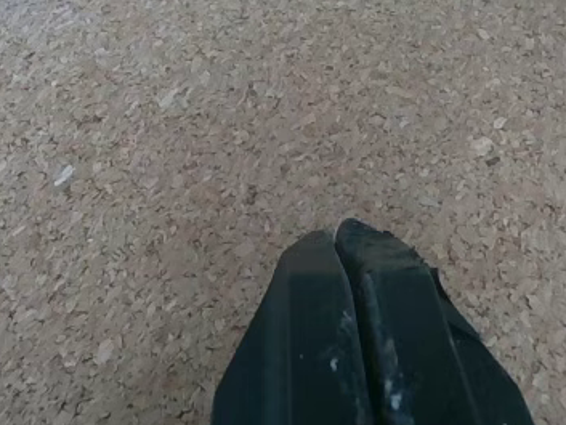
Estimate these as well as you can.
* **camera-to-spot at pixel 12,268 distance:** 11 cm
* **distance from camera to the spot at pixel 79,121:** 13 cm
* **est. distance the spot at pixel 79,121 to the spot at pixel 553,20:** 10 cm
